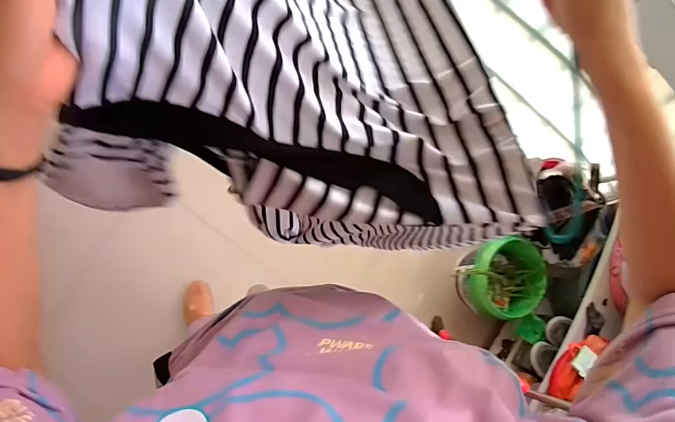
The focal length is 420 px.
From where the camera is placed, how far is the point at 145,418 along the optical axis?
23.3 centimetres

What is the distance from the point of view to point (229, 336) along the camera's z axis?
349 millimetres

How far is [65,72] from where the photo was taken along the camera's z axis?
0.171 meters

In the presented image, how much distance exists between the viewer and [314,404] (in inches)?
9.25

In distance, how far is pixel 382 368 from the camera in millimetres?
279

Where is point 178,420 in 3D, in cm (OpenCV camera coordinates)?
(-10.1, 13.6, 23.1)

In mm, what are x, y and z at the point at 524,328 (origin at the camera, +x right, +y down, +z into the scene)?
(603, 379, 1209)

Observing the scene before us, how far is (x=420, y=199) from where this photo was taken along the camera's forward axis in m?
0.331

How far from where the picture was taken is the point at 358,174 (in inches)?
13.05

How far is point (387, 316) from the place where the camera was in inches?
14.66

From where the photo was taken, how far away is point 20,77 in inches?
5.50
